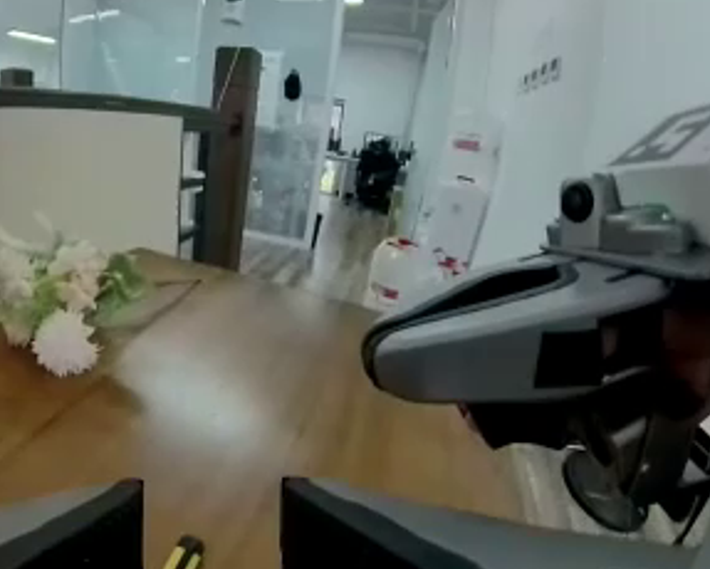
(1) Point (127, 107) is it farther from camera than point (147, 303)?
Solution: yep
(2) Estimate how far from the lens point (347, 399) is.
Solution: 0.361m
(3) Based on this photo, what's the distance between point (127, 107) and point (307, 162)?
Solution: 2.740m
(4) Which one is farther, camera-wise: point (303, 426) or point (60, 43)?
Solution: point (60, 43)
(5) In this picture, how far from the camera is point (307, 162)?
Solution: 3.219m
